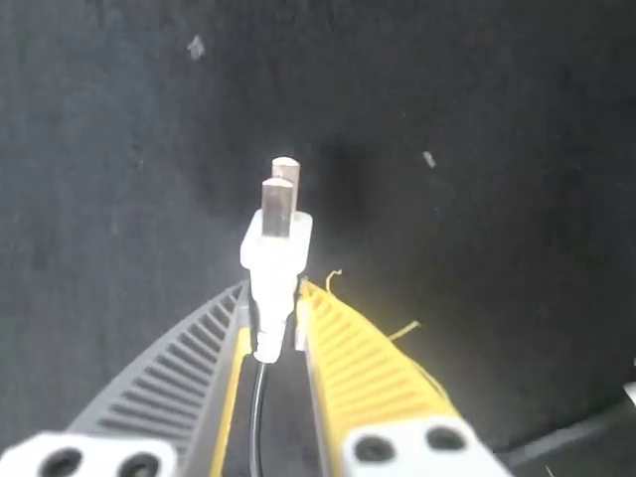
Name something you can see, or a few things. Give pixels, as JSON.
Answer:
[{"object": "white two-prong plug", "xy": [276, 239]}]

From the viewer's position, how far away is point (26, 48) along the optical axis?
4.37 inches

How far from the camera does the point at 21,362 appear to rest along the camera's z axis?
15.3 cm

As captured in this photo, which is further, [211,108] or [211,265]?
[211,265]

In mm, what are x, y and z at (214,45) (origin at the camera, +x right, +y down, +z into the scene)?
(-23, -46, 112)

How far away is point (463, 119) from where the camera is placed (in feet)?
0.396

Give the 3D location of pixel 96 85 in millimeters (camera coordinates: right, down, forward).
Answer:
(-53, -37, 115)

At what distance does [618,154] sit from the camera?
0.125m

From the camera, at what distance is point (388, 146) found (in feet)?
0.405

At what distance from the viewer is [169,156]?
12.3 cm

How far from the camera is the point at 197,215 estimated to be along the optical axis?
5.16 inches

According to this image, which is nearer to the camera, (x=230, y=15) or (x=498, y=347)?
(x=230, y=15)

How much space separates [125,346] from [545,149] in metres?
0.142

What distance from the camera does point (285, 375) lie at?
0.158 meters

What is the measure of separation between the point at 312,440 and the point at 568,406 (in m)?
0.096

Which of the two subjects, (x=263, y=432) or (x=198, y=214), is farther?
(x=263, y=432)

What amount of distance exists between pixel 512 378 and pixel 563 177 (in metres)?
0.075

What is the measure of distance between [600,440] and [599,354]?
1.80 inches
